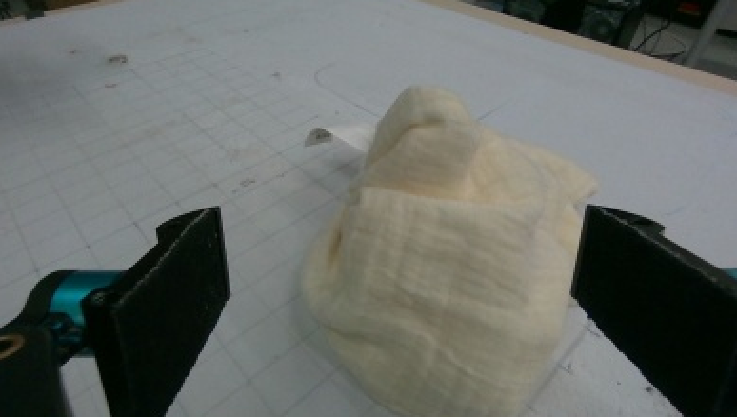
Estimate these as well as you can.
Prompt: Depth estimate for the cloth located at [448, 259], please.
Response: 14.0 cm.

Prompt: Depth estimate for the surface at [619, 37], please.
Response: 139.2 cm.

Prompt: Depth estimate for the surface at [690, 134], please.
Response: 29.5 cm.

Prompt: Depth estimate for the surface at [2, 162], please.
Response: 25.7 cm.

